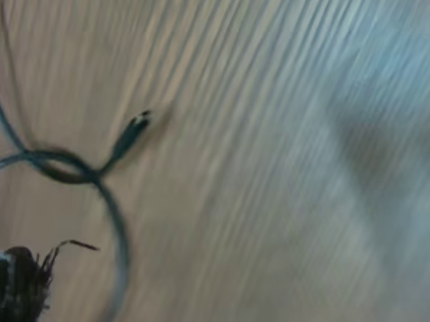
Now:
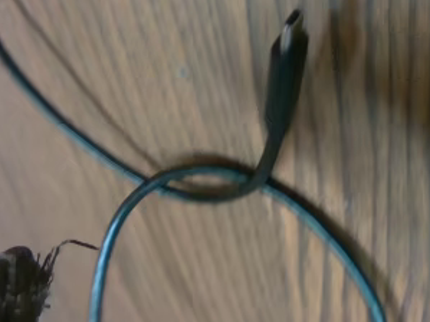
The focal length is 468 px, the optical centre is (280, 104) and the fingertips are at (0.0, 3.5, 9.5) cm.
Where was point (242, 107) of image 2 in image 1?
[104, 137]
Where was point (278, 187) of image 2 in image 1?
[100, 188]
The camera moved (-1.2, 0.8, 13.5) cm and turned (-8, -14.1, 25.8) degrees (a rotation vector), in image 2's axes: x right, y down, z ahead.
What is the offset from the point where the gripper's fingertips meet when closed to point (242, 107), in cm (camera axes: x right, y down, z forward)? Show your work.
Same point in image 1: (104, 137)
Lens distortion: small, but the shift is too small to rely on once the turn is undone
Depth ~ 15.1 cm
Right of the camera = (x - centre x) * depth / focal length = (242 - 280) * 15.1 / 468 = -1.2 cm
Down from the camera = (y - centre y) * depth / focal length = (107 - 104) * 15.1 / 468 = 0.1 cm
Offset = (right, down, depth) - fingertips = (-1.2, 0.1, 15.1) - (0.0, 3.5, 9.5) = (-1.2, -3.4, 5.6) cm
Between the fingers? no
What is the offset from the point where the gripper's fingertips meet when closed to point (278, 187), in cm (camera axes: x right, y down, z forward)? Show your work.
Same point in image 1: (100, 188)
Lens distortion: small, but the shift is too small to rely on once the turn is undone
Depth ~ 15.9 cm
Right of the camera = (x - centre x) * depth / focal length = (278 - 280) * 15.9 / 468 = -0.1 cm
Down from the camera = (y - centre y) * depth / focal length = (187 - 104) * 15.9 / 468 = 2.8 cm
Offset = (right, down, depth) - fingertips = (-0.1, 2.8, 15.9) - (0.0, 3.5, 9.5) = (-0.1, -0.7, 6.4) cm
Between the fingers? no
